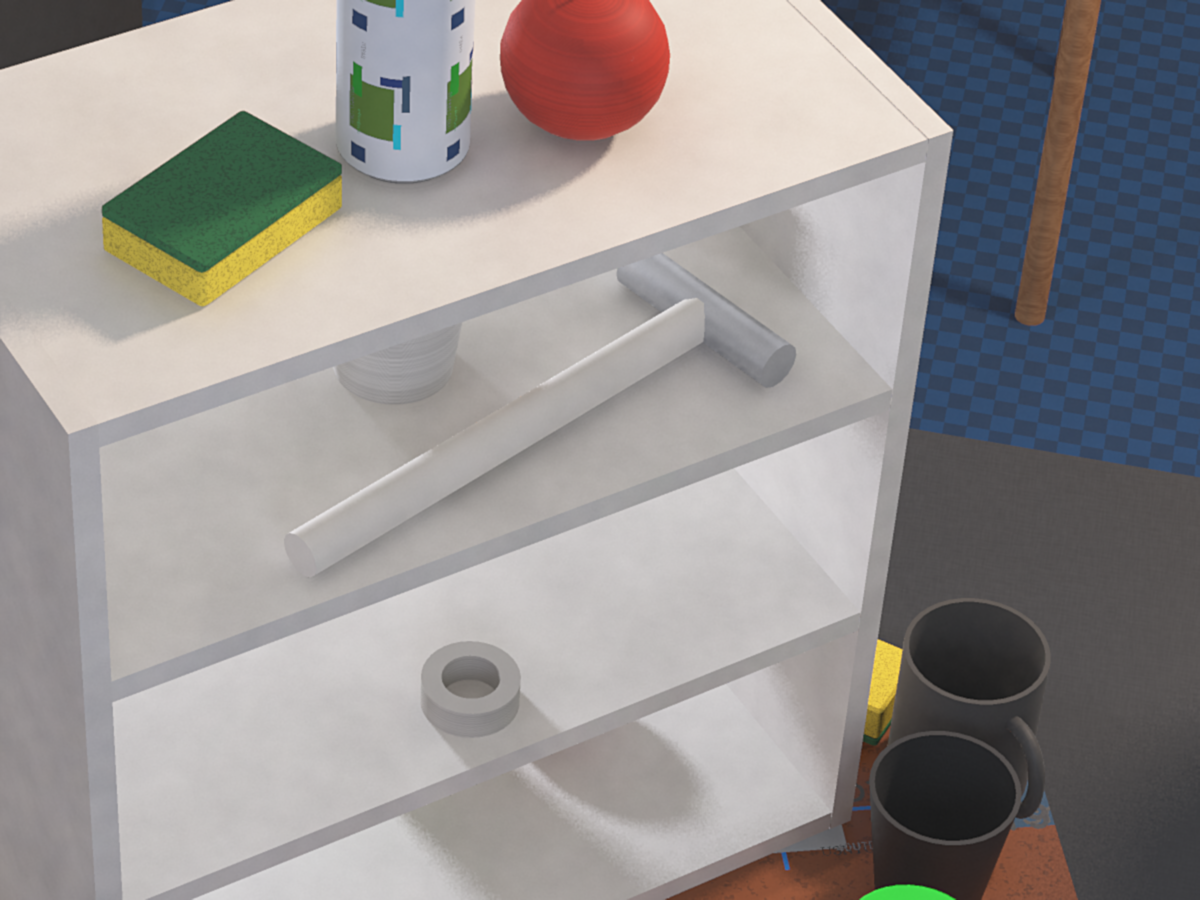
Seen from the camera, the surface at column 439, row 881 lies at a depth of 2.17 metres.
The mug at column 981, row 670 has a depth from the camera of 2.27 metres.
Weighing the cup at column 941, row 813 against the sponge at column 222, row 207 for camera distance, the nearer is the sponge.
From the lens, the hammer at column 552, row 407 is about 1.94 metres away.
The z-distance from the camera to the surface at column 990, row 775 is 2.16 metres.
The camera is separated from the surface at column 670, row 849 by 2.20 metres.
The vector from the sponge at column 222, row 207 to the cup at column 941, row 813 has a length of 0.66 metres.
